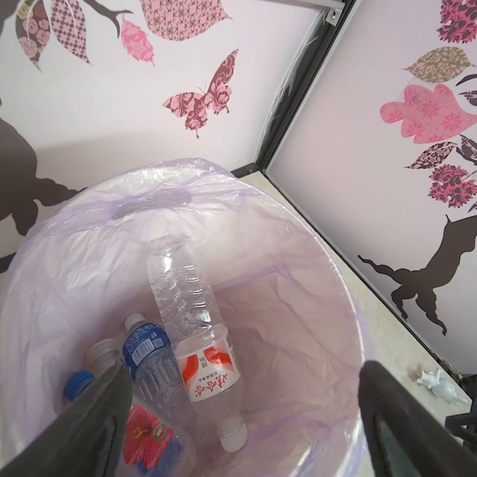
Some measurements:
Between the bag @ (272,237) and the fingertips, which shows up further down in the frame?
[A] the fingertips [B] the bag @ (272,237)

[A] the fingertips

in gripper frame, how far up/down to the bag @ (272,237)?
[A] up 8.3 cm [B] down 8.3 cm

[B] down 8.3 cm

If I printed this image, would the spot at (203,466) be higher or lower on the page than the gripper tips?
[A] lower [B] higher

[A] lower

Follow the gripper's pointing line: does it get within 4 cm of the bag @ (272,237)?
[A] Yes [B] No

[B] No

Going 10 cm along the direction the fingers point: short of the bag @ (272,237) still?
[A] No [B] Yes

[B] Yes

